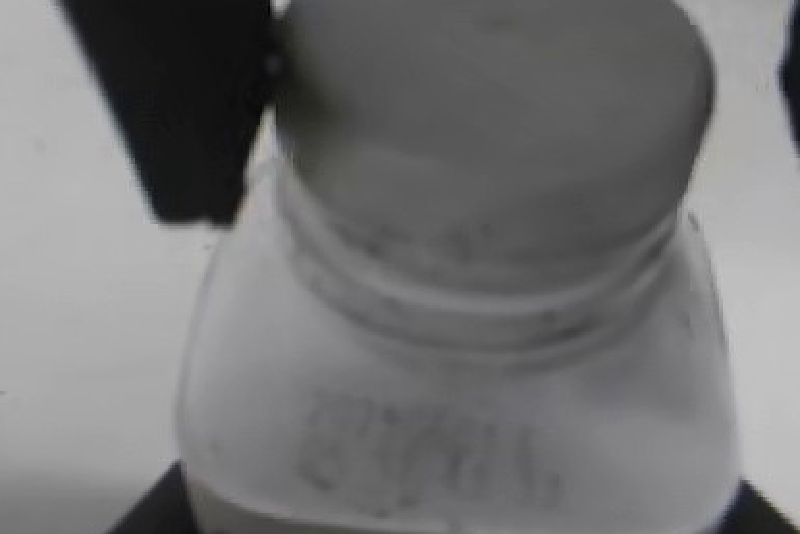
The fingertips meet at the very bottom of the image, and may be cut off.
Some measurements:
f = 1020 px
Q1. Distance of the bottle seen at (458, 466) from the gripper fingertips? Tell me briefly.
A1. About 37mm from the bottle seen at (458, 466).

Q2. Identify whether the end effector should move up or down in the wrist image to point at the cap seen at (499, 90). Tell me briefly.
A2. Up, in the camera frame.

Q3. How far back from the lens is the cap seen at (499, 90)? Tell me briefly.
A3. 83mm, roughly.

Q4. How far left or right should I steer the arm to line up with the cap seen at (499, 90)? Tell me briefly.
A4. Roughly 4mm right.

